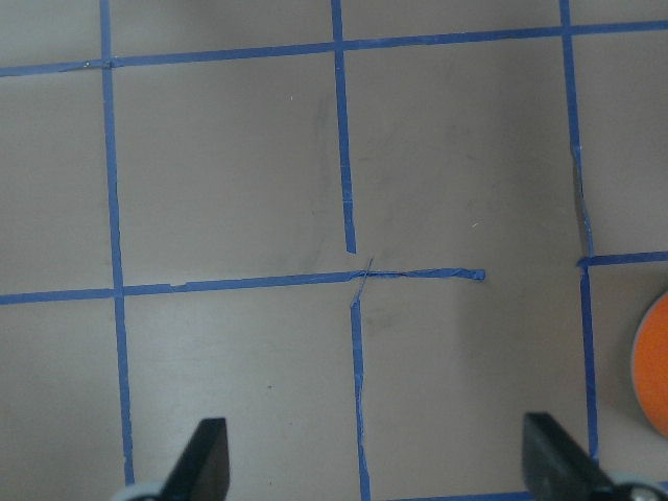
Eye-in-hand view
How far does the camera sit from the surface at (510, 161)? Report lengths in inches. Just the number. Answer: 19.8
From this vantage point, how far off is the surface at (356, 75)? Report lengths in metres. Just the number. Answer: 0.504
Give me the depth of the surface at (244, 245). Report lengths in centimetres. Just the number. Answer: 50.6
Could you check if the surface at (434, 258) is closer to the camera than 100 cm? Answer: yes
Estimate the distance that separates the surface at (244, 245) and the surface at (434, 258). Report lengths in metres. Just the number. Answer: 0.198
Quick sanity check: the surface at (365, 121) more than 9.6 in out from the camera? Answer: yes
